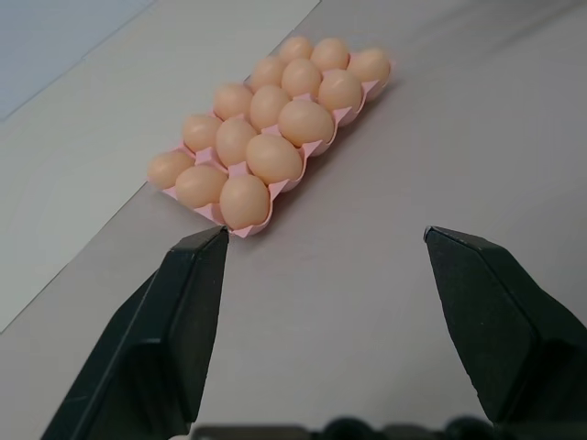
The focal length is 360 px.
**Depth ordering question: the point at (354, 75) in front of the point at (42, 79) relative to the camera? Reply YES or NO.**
YES

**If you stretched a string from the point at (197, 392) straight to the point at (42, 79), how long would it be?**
0.677 meters

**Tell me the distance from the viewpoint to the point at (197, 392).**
0.073 meters

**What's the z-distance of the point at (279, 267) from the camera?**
0.266 meters

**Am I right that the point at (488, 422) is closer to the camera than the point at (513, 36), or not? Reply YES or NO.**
YES

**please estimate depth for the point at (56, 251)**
0.338 meters

